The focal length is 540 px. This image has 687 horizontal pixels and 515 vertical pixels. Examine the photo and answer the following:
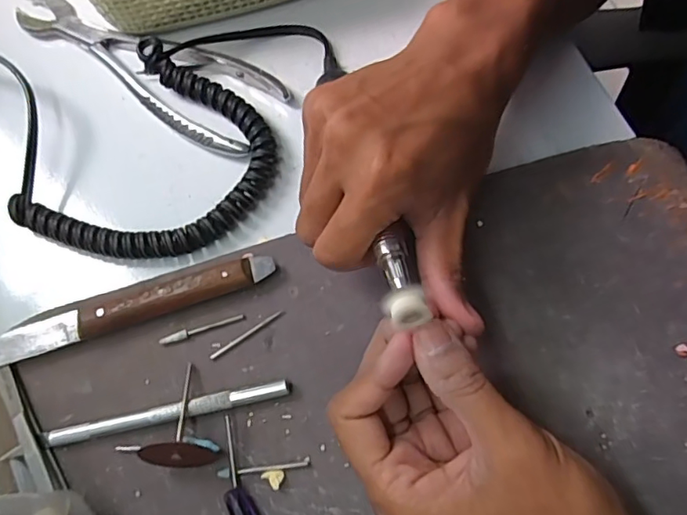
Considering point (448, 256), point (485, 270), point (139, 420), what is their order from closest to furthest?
point (448, 256)
point (139, 420)
point (485, 270)

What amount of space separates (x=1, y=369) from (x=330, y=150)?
20.0 cm

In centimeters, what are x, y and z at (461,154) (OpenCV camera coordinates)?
(5.1, -4.5, 23.5)

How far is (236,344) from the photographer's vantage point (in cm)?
27.5

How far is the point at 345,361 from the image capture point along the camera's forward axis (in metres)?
0.27

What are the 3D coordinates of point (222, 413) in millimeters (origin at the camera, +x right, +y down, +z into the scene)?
(-59, 76, 262)

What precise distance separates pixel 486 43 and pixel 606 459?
0.660 feet

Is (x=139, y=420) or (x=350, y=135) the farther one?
(x=139, y=420)

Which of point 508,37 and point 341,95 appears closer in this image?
point 341,95

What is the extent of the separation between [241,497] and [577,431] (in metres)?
0.16

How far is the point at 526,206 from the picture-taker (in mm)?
293

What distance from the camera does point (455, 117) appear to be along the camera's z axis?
0.23 meters

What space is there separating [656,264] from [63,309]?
0.31 m

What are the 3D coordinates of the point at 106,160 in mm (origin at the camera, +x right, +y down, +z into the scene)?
(-145, -60, 330)

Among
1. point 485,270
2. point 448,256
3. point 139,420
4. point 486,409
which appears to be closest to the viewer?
point 486,409

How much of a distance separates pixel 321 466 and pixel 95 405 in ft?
0.38

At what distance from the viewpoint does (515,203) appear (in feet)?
0.96

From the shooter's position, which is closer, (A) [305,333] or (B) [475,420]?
(B) [475,420]

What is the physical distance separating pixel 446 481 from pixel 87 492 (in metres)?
0.17

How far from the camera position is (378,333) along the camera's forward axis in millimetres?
230

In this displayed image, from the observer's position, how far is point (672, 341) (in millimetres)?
266

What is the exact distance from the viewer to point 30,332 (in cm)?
27.4

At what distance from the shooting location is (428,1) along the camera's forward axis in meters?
0.36
